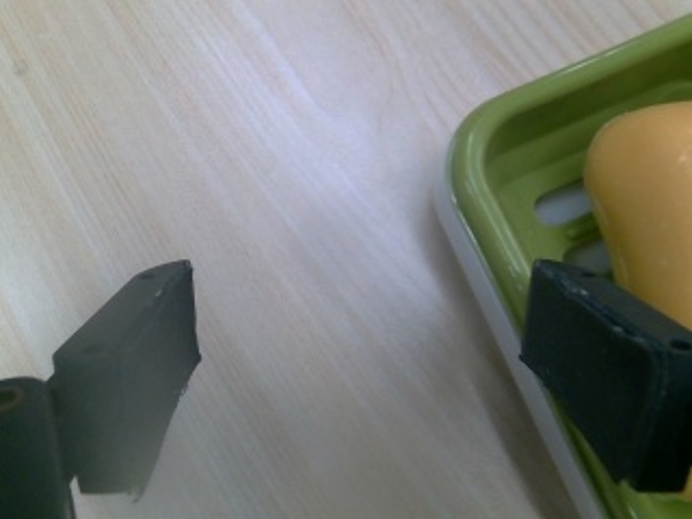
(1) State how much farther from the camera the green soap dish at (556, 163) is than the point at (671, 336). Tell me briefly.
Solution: Looks like 0.07 meters.
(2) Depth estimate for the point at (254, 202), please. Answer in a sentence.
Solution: Its depth is about 0.15 meters.
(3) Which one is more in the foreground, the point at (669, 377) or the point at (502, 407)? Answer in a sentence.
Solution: The point at (669, 377) is closest.
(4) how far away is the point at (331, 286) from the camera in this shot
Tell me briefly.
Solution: Somewhere near 0.15 meters.
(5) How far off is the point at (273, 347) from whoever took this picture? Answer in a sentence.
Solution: It's roughly 0.15 meters from the lens.
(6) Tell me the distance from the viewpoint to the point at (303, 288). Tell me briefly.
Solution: Somewhere near 0.15 meters.
